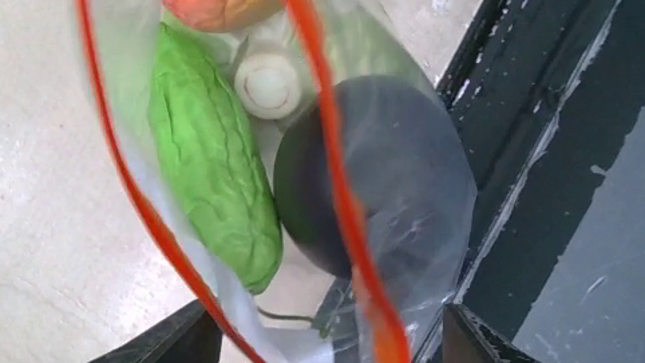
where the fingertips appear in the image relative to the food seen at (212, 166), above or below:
below
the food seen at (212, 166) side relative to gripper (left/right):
left
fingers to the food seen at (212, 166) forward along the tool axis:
0.083 metres
